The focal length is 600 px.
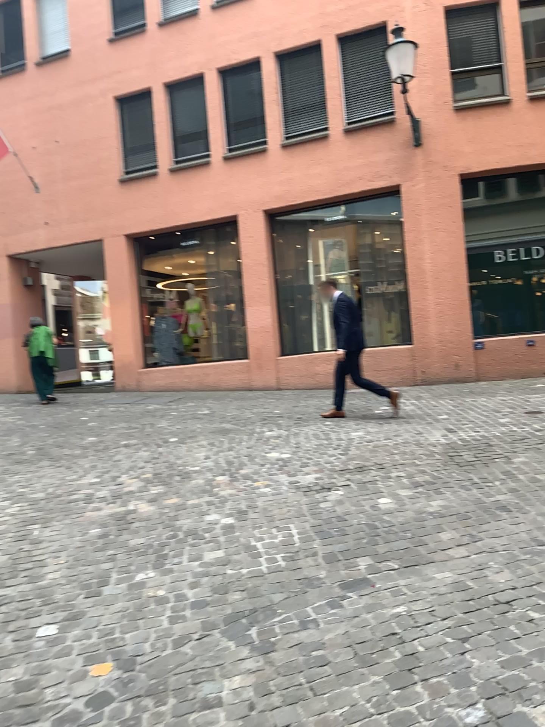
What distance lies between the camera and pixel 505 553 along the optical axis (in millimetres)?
3062

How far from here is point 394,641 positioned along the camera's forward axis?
7.78ft

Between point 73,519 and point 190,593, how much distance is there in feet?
4.97

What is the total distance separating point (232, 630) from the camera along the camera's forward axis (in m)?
2.66

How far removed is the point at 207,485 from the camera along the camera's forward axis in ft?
15.6

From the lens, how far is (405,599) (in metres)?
2.72

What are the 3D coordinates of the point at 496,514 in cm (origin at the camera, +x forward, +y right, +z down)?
(364, 136, 96)

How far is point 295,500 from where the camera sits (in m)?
4.28

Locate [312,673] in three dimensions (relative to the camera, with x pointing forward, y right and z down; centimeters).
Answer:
(225, 15, 118)

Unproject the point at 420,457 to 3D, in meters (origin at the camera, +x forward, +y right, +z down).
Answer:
(4.98, 1.23, 0.84)

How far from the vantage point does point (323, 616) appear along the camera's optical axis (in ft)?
8.80

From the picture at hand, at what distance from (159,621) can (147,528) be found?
1.19 metres

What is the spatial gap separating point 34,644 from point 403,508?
2286mm

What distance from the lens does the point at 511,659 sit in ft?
6.98

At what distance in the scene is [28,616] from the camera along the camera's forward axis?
116 inches
